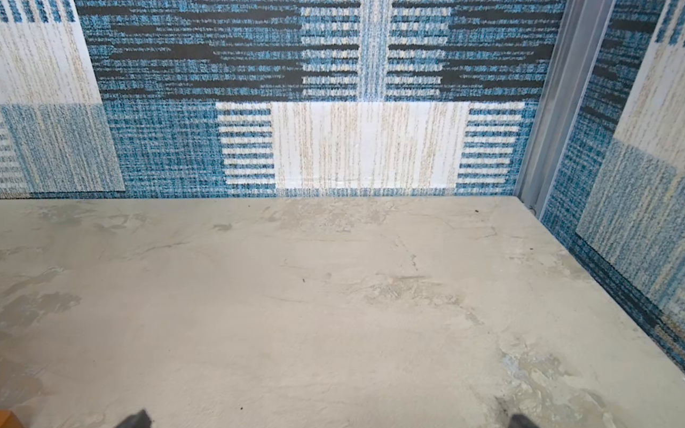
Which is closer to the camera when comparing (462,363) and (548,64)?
(462,363)

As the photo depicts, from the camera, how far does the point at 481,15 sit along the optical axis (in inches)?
17.03

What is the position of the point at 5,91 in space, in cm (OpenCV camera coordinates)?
(-41.6, -14.1, 43.3)

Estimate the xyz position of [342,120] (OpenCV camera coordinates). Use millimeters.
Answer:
(-1, -113, 477)

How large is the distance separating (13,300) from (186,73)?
11.29 inches

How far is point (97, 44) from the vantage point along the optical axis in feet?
1.377

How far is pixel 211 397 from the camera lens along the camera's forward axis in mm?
229

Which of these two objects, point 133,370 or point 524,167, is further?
point 524,167

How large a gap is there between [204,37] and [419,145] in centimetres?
29.4

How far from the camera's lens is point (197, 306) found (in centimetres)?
29.9

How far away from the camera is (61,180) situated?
48.2 centimetres

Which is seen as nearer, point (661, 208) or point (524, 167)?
point (661, 208)

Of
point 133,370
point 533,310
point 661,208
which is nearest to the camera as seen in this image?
point 133,370

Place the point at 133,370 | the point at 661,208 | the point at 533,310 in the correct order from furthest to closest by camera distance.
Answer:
1. the point at 661,208
2. the point at 533,310
3. the point at 133,370

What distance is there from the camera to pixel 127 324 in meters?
0.279

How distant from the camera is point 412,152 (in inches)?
19.67

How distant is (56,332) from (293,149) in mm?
318

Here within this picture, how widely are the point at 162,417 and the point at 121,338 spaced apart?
81 millimetres

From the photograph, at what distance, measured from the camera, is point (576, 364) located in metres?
0.265

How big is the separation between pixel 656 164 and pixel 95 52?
0.601 m

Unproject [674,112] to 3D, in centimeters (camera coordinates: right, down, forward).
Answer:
(28.8, -8.1, 33.2)

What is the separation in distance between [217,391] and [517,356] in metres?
0.217

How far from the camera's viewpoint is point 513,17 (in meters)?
0.435
